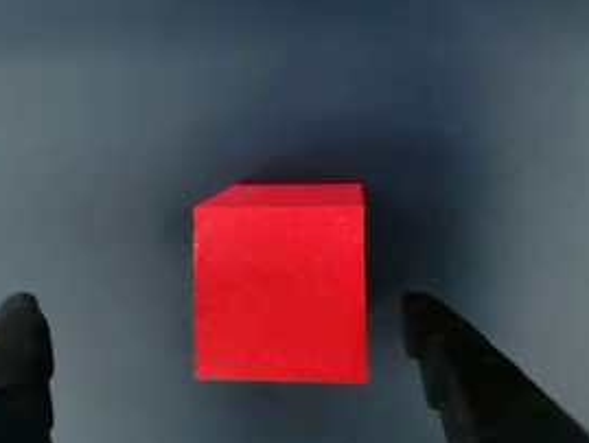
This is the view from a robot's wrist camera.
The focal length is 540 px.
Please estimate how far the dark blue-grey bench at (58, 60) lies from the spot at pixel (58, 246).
~0.056 metres

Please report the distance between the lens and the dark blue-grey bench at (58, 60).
~0.155 metres

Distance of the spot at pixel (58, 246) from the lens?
~0.168 metres

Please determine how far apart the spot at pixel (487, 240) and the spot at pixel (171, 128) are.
~0.097 metres

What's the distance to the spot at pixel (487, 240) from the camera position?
~0.160 metres

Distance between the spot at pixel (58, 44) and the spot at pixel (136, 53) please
~0.024 metres

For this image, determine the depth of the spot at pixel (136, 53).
~0.153 metres

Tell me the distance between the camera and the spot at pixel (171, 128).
~0.157 metres

